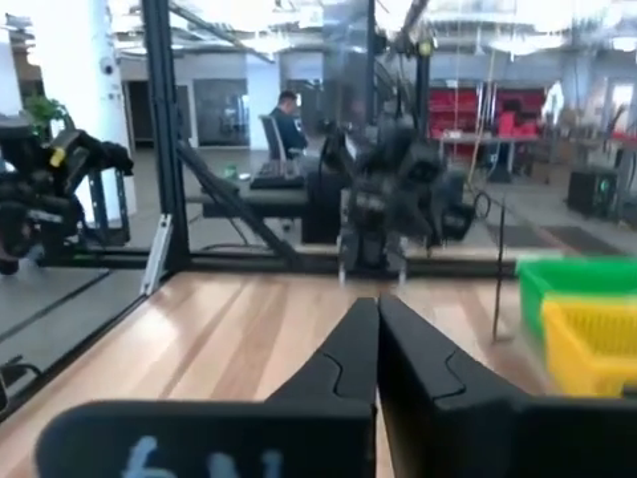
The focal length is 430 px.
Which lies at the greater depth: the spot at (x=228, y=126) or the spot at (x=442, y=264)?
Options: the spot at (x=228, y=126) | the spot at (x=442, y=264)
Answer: the spot at (x=228, y=126)
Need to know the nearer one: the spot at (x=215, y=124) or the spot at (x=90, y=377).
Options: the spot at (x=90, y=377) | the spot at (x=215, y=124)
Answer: the spot at (x=90, y=377)
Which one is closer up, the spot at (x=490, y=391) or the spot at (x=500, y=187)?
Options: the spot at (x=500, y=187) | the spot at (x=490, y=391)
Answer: the spot at (x=490, y=391)
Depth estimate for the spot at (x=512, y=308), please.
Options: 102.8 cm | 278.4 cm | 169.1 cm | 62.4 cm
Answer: 62.4 cm
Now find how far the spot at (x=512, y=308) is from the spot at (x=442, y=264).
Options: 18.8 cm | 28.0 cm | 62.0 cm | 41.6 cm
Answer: 18.8 cm
